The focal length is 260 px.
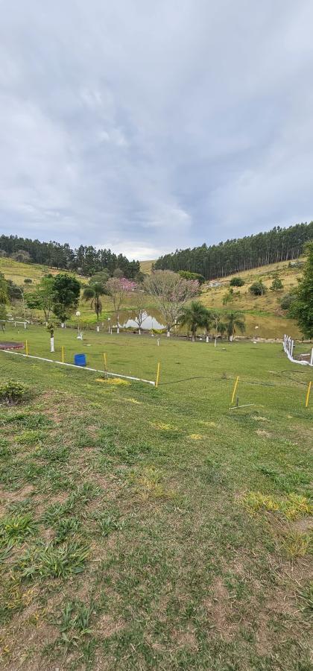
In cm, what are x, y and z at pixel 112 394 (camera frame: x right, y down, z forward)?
(-146, 196, 868)

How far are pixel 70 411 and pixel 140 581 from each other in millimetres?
3988

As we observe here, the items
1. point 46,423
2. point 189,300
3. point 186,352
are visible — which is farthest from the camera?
point 189,300

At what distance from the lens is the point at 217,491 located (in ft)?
12.1

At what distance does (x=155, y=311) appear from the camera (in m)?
54.9

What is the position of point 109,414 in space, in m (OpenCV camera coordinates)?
(-1.13, 1.90, 6.27)

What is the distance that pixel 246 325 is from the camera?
149 ft

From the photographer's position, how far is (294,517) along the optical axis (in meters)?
3.26

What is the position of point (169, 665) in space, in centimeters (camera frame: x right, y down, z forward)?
(9, 228, 179)

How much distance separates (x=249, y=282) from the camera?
7556cm

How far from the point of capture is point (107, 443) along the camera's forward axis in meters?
4.65

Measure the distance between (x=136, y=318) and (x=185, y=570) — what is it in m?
43.2

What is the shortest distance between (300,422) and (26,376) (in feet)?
30.5

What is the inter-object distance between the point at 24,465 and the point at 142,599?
2502mm

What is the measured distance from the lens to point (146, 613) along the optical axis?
209 centimetres

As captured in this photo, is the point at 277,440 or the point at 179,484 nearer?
the point at 179,484

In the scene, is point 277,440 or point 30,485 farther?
point 277,440

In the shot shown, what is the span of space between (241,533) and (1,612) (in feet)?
7.69

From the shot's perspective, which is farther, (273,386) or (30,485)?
(273,386)

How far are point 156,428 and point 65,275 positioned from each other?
41.2 m

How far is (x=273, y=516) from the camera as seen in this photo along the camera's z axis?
325 cm

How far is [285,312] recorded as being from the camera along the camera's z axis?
49281 mm

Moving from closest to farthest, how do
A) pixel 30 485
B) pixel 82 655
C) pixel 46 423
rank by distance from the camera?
pixel 82 655 < pixel 30 485 < pixel 46 423
